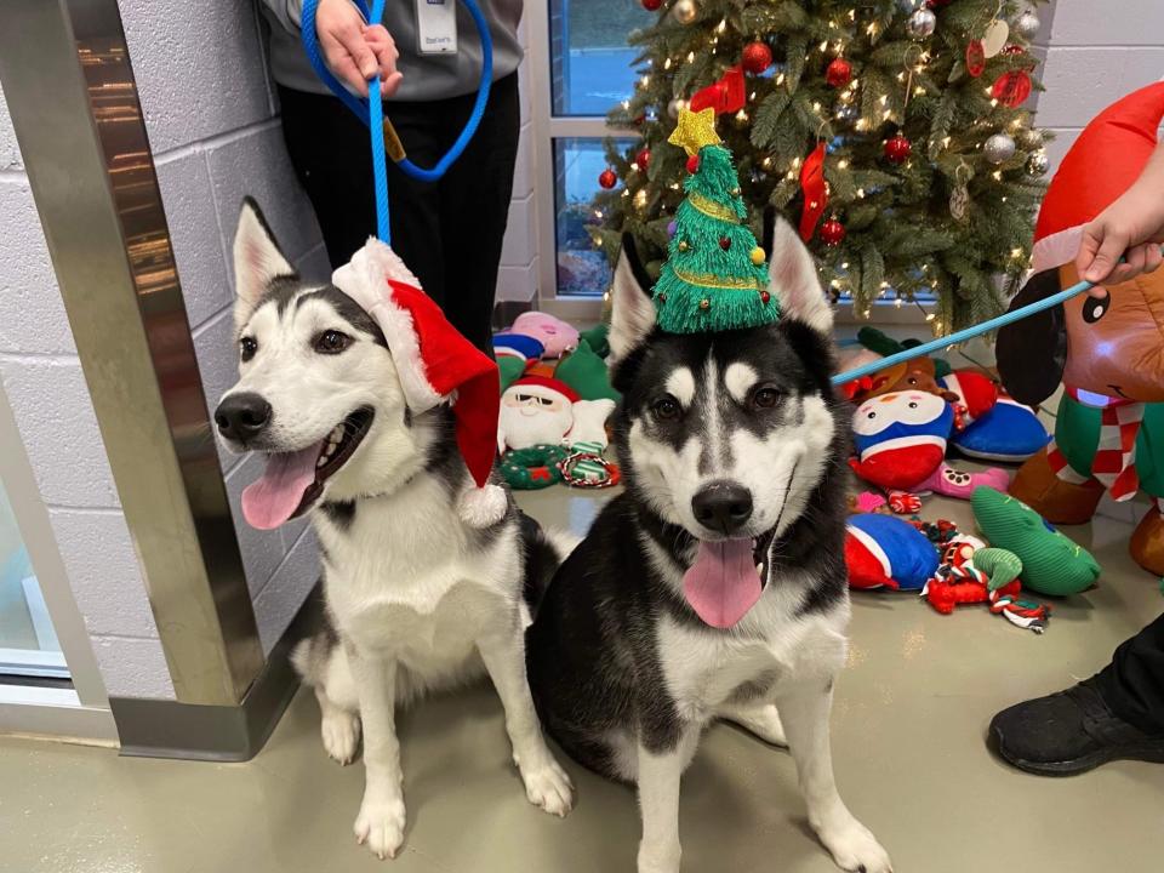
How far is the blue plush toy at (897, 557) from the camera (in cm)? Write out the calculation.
Endpoints: (844, 553), (939, 553)
Physical size ≈ 24.4 cm
Size in the image = 939 - 844 = 95 px
Focal length ≈ 820 px
Distance = focal length * physical size / size in the image = 820 * 24.4 / 95 = 210.6 cm
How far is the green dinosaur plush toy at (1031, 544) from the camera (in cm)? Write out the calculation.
Endpoints: (971, 495), (1093, 588)
Physical size ≈ 39.7 cm
Size in the image = sqrt((1093 - 971)^2 + (588 - 495)^2) = 153 px
Distance = focal length * physical size / size in the image = 820 * 39.7 / 153 = 212.8 cm
